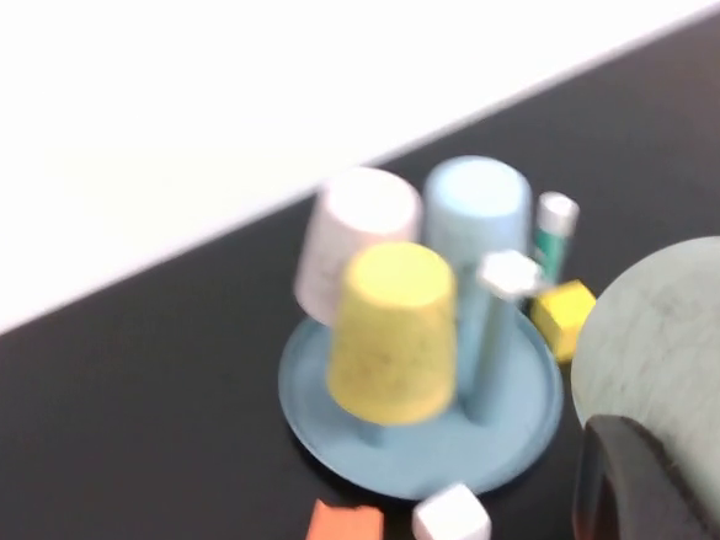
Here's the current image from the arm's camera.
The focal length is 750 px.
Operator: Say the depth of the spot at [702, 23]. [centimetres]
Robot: Around 96.5 centimetres.
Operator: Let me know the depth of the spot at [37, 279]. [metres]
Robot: Around 0.563 metres.
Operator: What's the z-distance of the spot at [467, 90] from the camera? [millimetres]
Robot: Around 787 millimetres.
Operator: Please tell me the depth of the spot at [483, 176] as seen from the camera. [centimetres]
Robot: Around 46.8 centimetres.
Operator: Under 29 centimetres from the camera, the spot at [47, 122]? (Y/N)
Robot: N.
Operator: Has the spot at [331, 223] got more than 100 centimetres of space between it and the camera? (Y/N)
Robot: N.
